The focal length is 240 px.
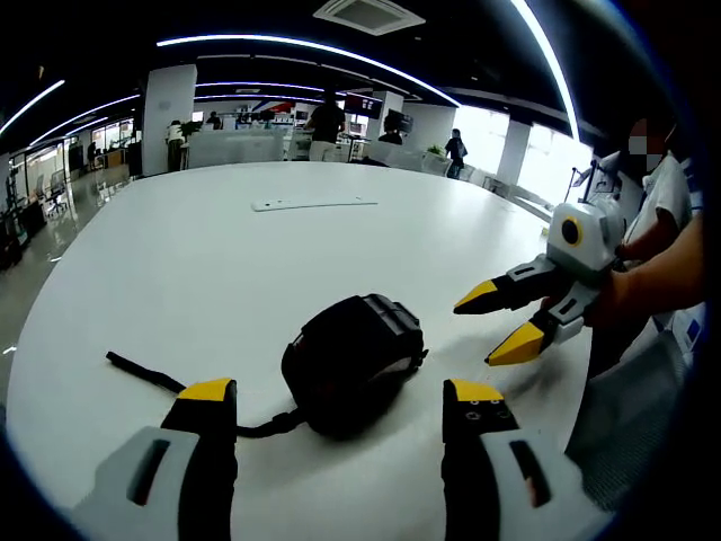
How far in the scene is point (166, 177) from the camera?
2.023 ft

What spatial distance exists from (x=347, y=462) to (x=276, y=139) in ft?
3.761

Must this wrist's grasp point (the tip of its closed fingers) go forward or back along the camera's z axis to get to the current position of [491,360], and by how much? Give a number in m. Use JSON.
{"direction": "forward", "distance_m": 0.030}

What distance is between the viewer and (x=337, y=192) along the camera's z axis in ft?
1.989

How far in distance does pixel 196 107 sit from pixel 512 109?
8085 millimetres

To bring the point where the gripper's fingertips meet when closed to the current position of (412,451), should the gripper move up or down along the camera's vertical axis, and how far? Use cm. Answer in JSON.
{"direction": "down", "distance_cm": 6.3}

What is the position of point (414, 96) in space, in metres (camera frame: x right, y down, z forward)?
(1.803, -5.197, 5.297)

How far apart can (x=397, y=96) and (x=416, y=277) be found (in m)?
7.445

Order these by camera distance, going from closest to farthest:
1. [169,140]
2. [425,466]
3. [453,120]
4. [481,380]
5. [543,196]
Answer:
[425,466] < [481,380] < [169,140] < [543,196] < [453,120]

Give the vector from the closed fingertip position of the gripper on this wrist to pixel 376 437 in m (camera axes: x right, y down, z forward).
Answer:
(0.014, 0.052, 0.020)

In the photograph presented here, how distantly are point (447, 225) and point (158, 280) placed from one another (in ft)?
1.896

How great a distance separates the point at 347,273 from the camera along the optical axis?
11.59 inches

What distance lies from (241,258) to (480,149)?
628.5cm

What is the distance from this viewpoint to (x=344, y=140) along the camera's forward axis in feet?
10.597

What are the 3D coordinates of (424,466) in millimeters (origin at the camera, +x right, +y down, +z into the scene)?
(49, 129, 118)

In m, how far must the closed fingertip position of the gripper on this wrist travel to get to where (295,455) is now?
0.068

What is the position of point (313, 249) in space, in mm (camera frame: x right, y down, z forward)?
(-53, -37, 330)

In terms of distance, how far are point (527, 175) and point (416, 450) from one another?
5.721m

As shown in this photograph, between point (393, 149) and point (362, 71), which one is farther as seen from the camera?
point (362, 71)

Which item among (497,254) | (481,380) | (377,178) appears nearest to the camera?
(481,380)

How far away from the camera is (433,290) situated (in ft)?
0.971

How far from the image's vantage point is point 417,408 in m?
0.158

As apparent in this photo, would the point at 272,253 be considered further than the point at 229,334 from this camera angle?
Yes

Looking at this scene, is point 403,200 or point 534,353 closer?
point 534,353

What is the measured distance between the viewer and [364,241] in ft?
1.233

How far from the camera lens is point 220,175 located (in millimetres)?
646

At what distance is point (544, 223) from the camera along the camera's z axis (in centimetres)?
115.8
